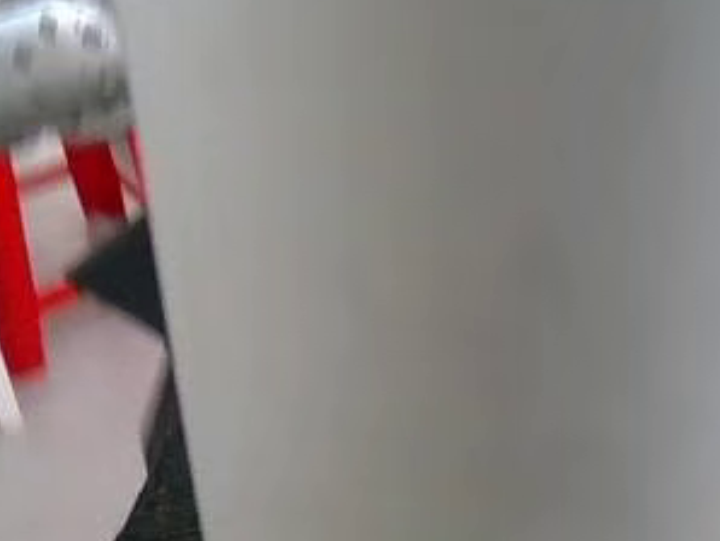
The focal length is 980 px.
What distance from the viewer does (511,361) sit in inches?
2.01

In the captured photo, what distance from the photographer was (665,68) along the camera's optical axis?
0.046 metres

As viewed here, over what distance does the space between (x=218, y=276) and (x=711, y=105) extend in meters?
0.029

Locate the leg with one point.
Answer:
[581, 336]

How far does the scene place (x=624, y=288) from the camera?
0.163ft

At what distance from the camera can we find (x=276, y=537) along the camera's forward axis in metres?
0.062

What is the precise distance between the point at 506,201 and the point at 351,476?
0.063ft

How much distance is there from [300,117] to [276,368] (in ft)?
0.050

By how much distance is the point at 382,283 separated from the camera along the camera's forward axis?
0.169ft

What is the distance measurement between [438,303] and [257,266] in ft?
0.037

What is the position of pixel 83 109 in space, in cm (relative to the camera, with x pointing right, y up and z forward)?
(-7.9, 4.5, 28.2)

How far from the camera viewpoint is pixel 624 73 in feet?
0.152

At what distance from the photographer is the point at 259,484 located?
0.204 feet

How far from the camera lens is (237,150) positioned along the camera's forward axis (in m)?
0.054

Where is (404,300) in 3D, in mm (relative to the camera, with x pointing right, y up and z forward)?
(2, -2, 51)
